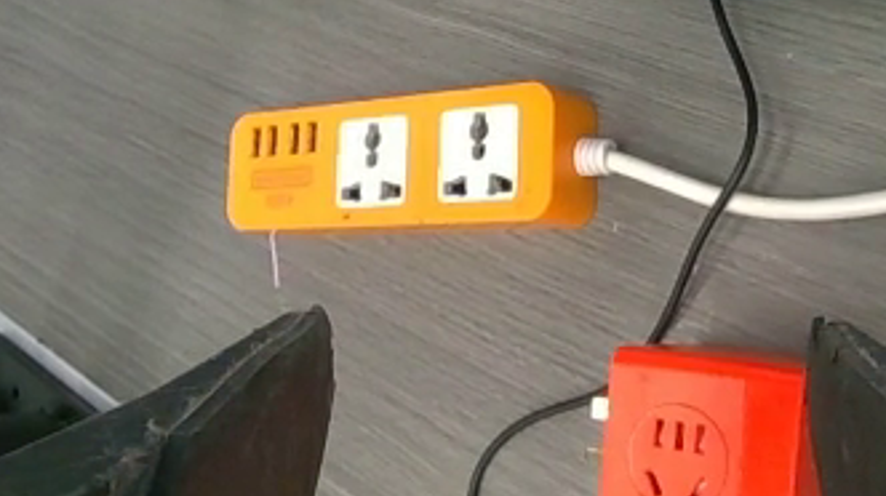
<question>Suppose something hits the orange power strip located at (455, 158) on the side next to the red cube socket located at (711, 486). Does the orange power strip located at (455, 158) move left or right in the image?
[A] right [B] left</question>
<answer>[B]</answer>
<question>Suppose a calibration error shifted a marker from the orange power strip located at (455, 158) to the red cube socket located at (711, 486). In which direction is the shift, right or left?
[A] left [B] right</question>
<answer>[B]</answer>
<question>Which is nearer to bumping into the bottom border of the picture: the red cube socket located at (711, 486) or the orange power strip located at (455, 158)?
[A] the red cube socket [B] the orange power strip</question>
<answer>[A]</answer>
